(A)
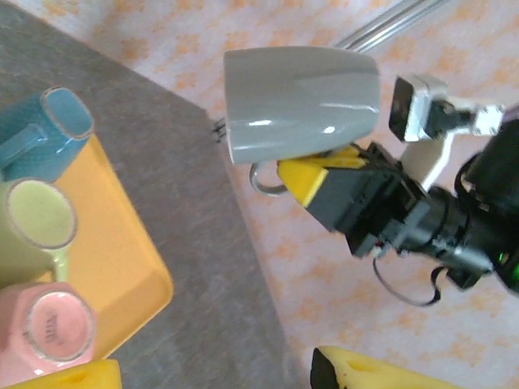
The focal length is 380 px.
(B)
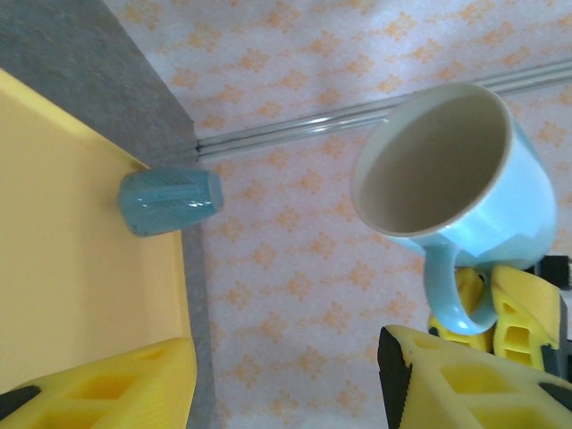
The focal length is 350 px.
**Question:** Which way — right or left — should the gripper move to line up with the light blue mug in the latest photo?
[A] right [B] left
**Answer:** [A]

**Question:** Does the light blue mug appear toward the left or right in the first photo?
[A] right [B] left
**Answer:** [B]

